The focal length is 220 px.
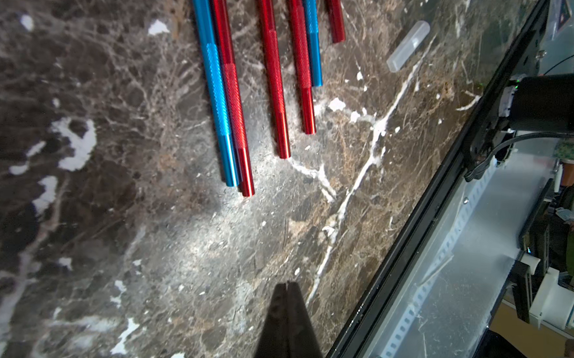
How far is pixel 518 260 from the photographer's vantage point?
0.560 m

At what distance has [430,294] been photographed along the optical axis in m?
0.312

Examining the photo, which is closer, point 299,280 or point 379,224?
point 299,280

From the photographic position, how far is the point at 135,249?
4.40 inches

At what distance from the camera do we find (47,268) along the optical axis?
9.6cm

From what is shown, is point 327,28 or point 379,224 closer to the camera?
point 327,28

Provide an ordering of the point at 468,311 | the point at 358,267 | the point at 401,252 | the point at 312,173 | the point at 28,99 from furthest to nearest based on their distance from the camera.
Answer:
the point at 468,311 → the point at 401,252 → the point at 358,267 → the point at 312,173 → the point at 28,99

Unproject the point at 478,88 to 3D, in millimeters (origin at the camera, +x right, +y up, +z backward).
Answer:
(230, 102, -261)

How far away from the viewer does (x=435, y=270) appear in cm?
30.2

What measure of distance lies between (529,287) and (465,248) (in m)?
0.471

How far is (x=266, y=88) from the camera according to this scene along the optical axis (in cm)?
12.6

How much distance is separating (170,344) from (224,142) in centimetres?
11.7

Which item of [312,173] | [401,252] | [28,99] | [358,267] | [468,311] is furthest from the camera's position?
[468,311]

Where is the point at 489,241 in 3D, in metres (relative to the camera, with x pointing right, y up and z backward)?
(0.366, -0.105, -0.402)

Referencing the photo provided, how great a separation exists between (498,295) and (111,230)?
0.772 meters

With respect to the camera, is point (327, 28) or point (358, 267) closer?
point (327, 28)

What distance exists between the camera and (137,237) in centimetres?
11.1

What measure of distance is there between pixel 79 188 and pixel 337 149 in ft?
0.485

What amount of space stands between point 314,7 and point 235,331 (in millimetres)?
200

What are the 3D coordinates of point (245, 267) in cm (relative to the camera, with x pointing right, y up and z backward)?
(-2.7, -5.5, -14.8)

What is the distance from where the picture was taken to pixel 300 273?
176mm

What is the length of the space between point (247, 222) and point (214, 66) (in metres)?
0.086

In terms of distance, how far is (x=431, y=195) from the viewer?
0.849 feet
